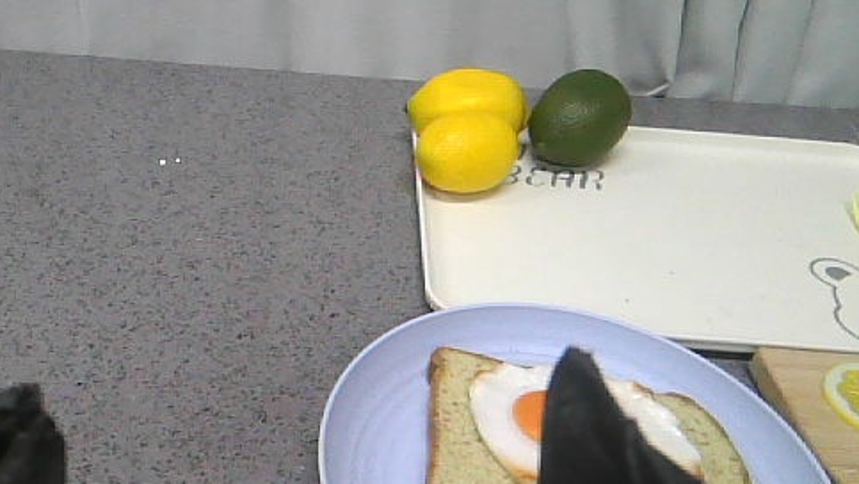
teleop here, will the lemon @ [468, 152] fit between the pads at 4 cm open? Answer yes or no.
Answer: no
